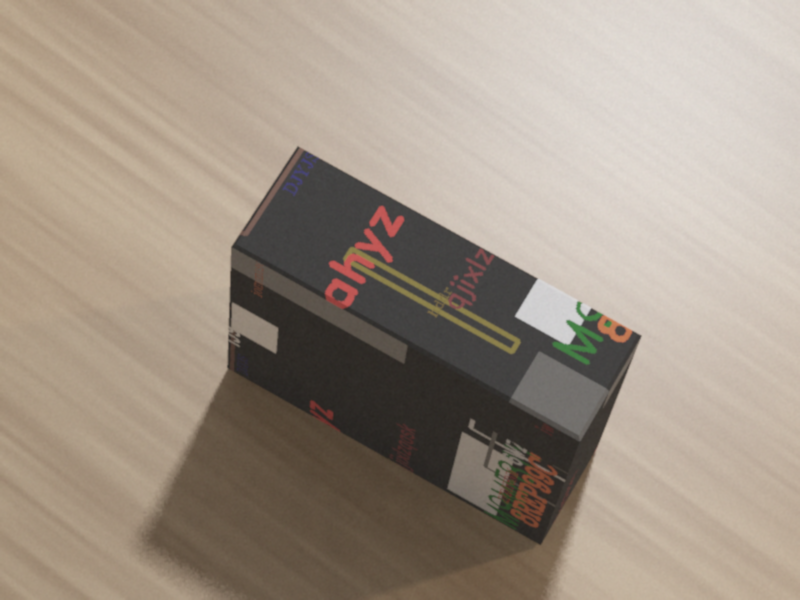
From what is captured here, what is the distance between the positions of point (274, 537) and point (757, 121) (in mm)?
156

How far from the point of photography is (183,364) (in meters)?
0.651

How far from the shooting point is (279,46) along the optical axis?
68.3 cm

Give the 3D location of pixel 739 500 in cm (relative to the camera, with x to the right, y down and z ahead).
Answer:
(7.7, 4.6, 64.8)

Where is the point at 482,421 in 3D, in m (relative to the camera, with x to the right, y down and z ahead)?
(0.017, 0.025, 0.594)

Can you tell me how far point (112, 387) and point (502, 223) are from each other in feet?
0.327

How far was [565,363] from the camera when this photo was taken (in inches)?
22.84

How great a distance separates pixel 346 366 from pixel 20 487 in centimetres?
8.3

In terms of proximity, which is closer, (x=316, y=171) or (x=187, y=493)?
(x=316, y=171)

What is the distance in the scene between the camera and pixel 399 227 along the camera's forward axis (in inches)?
23.20

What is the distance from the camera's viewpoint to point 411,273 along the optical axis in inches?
23.05

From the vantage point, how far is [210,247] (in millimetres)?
662

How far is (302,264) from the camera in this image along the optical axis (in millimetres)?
585

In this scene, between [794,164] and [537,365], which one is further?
[794,164]

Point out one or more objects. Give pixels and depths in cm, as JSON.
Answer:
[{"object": "box", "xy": [422, 344], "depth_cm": 58.0}]

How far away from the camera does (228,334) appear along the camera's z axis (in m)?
0.631

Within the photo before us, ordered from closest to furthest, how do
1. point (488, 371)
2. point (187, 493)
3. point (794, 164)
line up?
point (488, 371), point (187, 493), point (794, 164)

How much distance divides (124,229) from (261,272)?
0.083 metres
